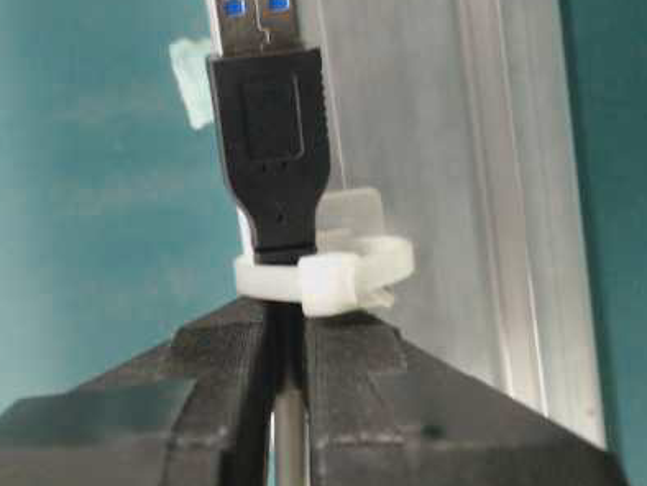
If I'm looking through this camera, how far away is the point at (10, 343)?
From the viewpoint of this photo, the point at (10, 343) is 21.6 centimetres away.

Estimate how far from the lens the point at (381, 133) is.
Along the camera's viewing axis, the point at (381, 133) is 18.9 centimetres out.

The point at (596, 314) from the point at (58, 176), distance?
A straight line from the point at (596, 314) to the point at (58, 176) would be 11.2 centimetres long.

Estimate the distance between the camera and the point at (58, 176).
The point at (58, 176) sits 21.3 centimetres from the camera.

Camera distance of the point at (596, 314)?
The camera's distance to the point at (596, 314) comes out to 21.9 centimetres.

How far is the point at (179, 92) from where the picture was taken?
In camera coordinates, the point at (179, 92) has a depth of 21.2 centimetres.

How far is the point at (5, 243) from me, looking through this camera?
The camera's distance to the point at (5, 243) comes out to 21.4 centimetres.

